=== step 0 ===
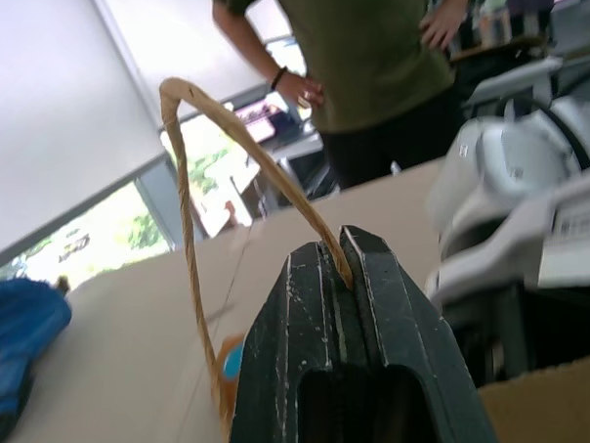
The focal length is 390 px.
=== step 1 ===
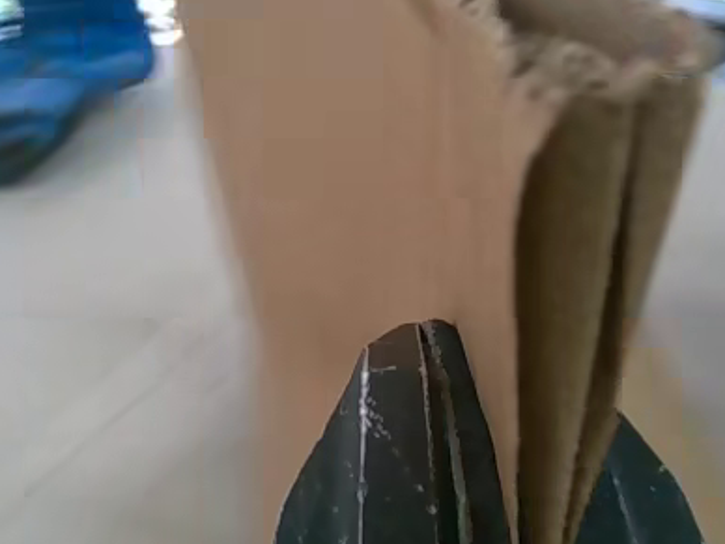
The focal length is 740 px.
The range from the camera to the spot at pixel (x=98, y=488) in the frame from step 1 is 9.9 in.
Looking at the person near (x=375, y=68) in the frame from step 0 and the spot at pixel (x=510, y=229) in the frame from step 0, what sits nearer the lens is the spot at pixel (x=510, y=229) in the frame from step 0.
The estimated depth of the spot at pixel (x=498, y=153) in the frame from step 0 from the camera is 6.0 in.
